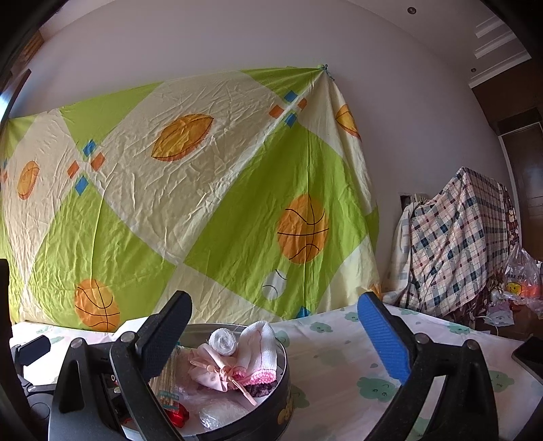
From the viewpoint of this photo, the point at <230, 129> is 44.8cm away.
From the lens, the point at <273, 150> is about 47.3cm away.
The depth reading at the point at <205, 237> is 43.2cm.
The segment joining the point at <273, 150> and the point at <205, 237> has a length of 25.6cm.
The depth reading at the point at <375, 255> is 55.8cm.
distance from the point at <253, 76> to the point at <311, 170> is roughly 33.0cm
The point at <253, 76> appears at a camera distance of 47.2cm.
